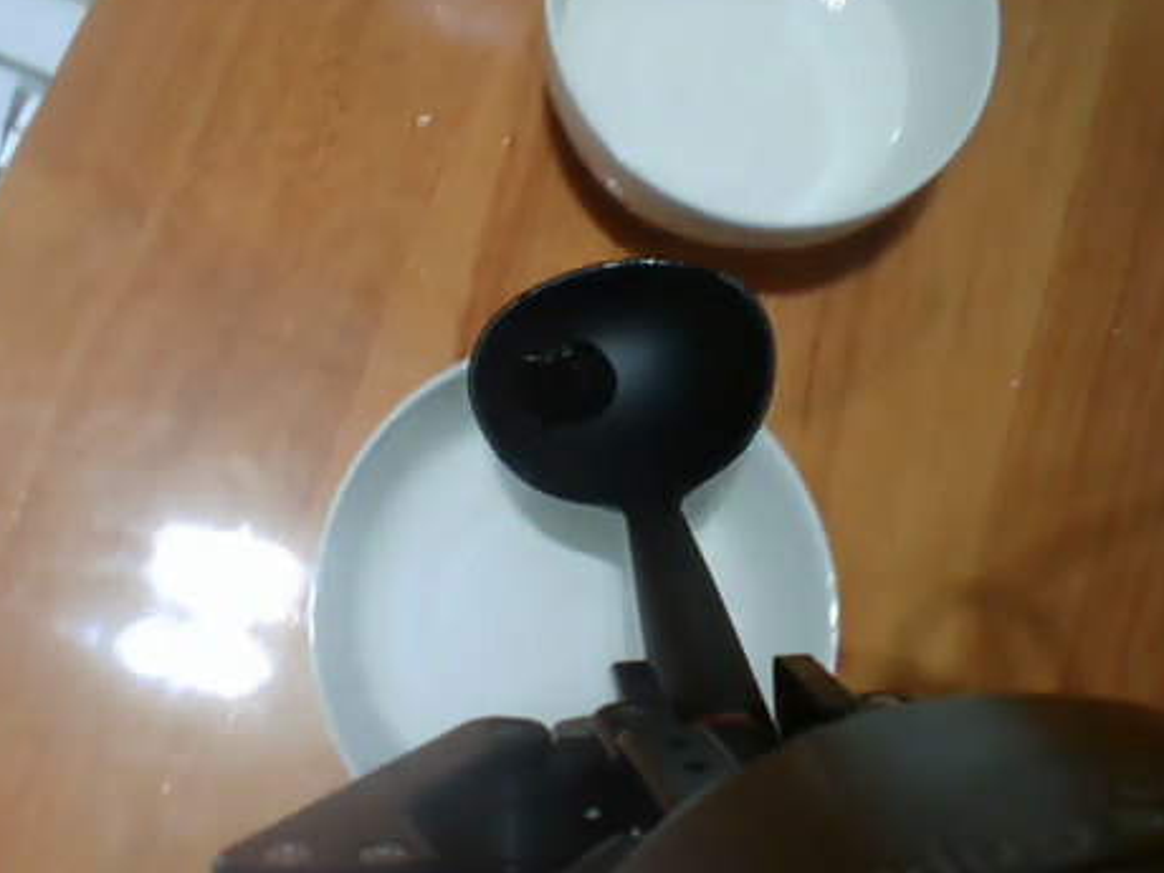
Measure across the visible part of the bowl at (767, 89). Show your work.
True size ≈ 16.7 cm
Edge pixels: (555, 106), (983, 106)
Size in pixels = 983 - 555 = 428 px
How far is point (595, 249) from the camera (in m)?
0.501
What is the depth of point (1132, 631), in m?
0.499
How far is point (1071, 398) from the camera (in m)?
0.516
